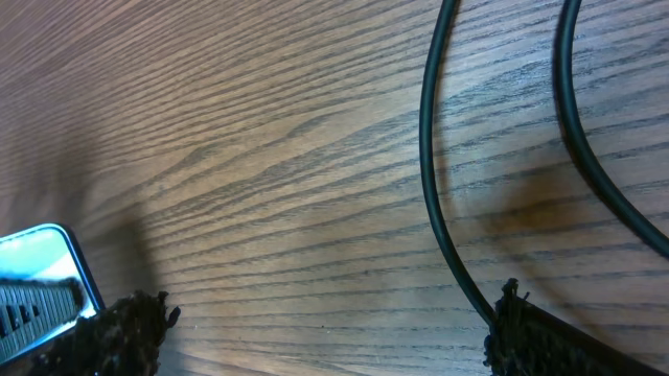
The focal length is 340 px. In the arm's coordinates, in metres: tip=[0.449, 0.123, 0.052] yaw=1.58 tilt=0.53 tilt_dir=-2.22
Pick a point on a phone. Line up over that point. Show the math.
Phone: pixel (40, 252)
Where the gripper would land: (389, 252)
Error right in the image: about -0.176 m
Error up in the image: about -0.010 m
Image right, in the arm's axes = (cos(yaw), sin(yaw)) = (cos(1.58), sin(1.58)) = (-0.009, 1.000)
Image up, in the arm's axes = (-sin(yaw), cos(yaw)) = (-1.000, -0.009)
Move = error right * image right + error up * image up = -0.176 * (-0.009, 1.000) + (-0.010) * (-1.000, -0.009) = (0.012, -0.176) m
Target = tip + move = (0.449, 0.123) + (0.012, -0.176) = (0.461, -0.053) m
Distance to move = sqrt(0.012^2 + (-0.176)^2) = 0.176 m
Already lined up (within 0.02 m)? 0.176 >= 0.02, so no
